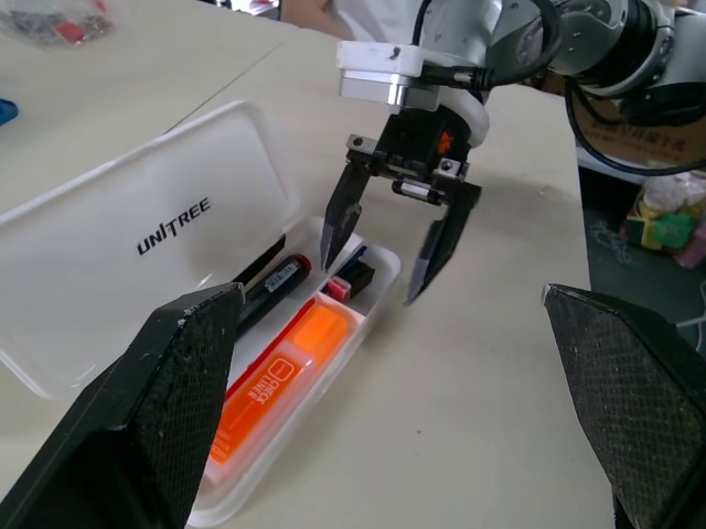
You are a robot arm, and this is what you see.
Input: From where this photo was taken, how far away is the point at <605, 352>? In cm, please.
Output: 7.7 cm from the camera.
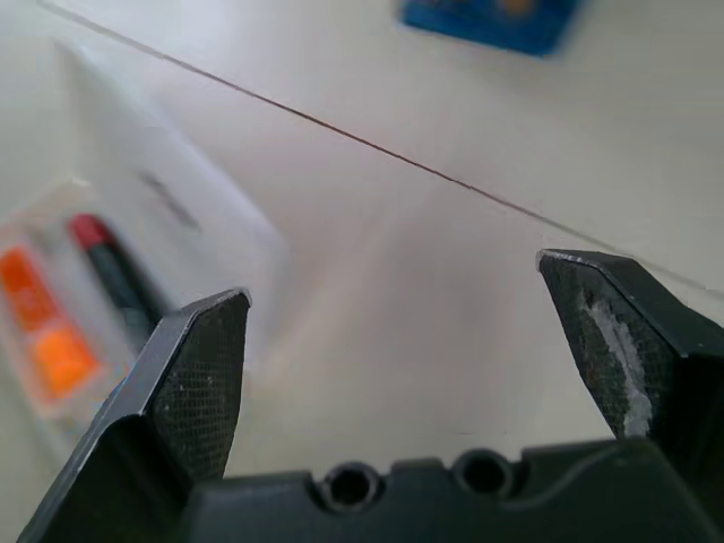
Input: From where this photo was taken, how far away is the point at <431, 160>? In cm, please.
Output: 27.6 cm from the camera.
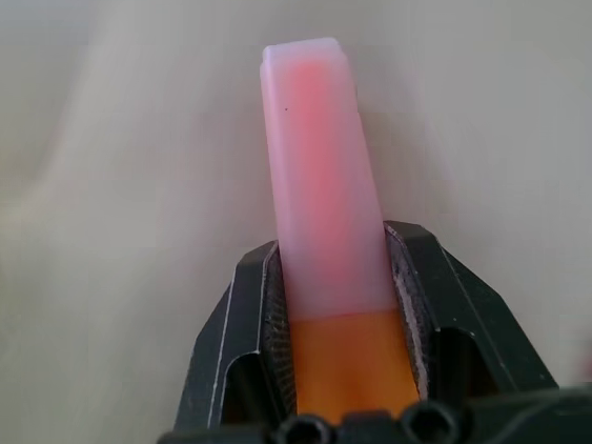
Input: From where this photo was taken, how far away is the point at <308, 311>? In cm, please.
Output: 8.8 cm from the camera.
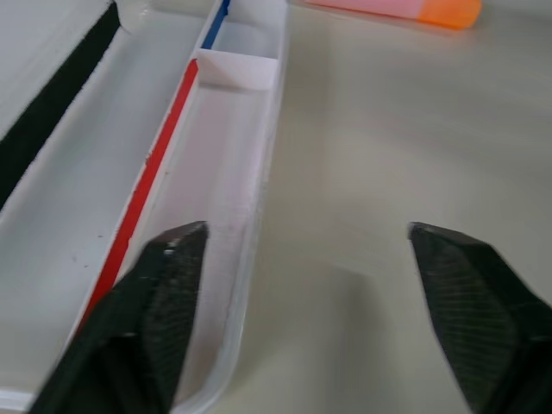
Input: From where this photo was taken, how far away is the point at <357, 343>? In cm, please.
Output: 9.9 cm from the camera.
